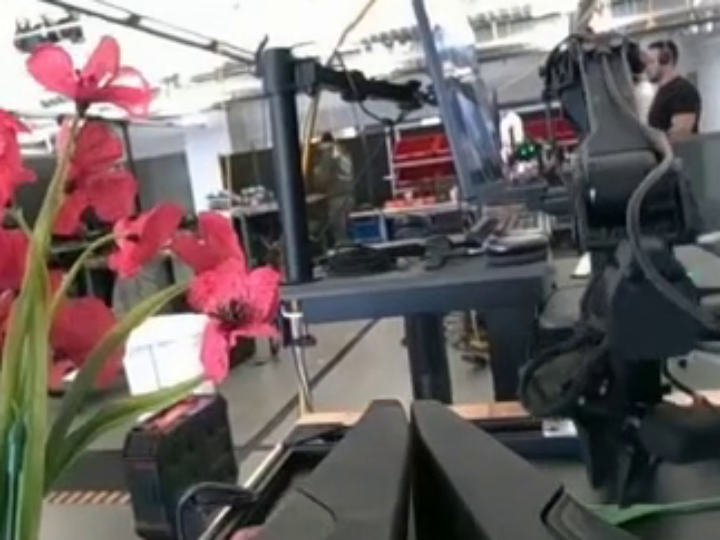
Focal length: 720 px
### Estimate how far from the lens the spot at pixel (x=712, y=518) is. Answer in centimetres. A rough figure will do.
58 cm

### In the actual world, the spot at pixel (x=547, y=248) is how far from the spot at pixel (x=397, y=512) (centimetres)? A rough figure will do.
112 cm

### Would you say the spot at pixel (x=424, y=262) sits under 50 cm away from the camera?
nope

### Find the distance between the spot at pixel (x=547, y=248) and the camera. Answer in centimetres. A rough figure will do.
115 cm

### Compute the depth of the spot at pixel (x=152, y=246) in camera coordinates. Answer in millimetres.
251 mm

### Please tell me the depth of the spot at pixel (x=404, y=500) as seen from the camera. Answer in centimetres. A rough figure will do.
7 cm

